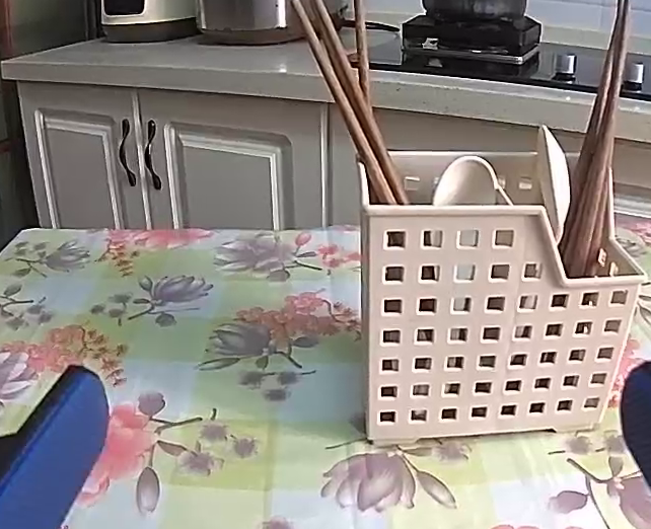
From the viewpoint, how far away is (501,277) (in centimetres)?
29.5

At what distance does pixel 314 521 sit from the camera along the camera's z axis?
301mm

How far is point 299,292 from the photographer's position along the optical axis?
51.1cm

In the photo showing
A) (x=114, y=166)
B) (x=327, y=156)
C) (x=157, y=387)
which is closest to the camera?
(x=157, y=387)

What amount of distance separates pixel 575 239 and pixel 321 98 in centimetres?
61.3

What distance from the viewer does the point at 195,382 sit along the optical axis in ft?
1.33

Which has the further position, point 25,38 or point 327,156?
point 25,38

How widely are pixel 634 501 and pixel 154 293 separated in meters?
0.39

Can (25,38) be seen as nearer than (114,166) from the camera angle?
No

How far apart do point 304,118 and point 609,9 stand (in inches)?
28.94

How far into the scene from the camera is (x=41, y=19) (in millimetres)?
1438

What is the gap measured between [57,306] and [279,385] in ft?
0.70

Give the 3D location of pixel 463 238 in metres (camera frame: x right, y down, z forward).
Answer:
(0.064, -0.012, 0.286)

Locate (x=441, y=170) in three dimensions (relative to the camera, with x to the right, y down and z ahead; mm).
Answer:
(66, -53, 349)

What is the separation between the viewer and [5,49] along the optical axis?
136.2cm

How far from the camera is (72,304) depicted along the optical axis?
1.610ft

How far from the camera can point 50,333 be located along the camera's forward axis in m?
0.45

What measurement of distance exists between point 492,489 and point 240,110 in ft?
2.60

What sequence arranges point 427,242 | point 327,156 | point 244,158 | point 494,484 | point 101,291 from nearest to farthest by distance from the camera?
point 427,242
point 494,484
point 101,291
point 327,156
point 244,158

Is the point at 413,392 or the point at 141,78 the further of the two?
the point at 141,78

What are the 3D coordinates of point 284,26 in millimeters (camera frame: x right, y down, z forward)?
(-83, -456, 1147)

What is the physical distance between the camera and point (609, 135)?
1.083ft

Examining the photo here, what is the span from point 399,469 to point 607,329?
5.36 inches
